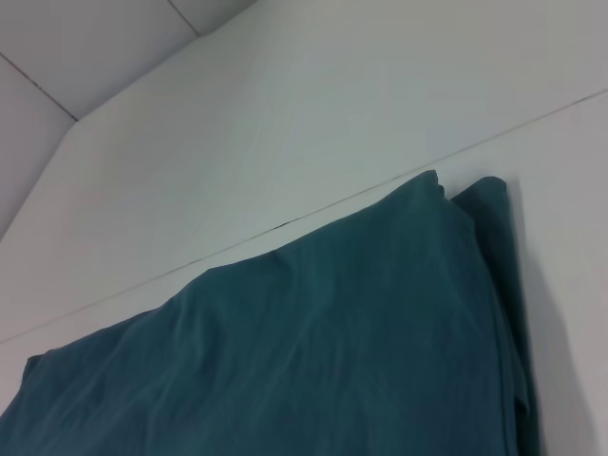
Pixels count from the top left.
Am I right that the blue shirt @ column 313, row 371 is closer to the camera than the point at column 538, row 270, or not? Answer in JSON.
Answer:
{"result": false}
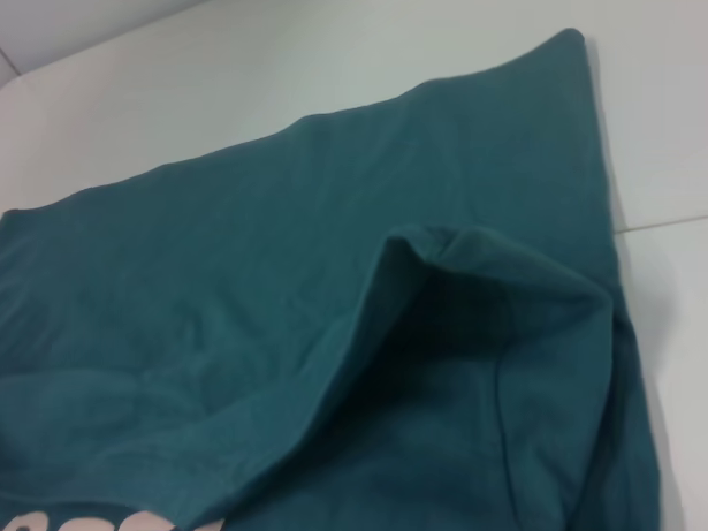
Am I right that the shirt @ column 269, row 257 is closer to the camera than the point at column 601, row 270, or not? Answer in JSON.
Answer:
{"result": false}
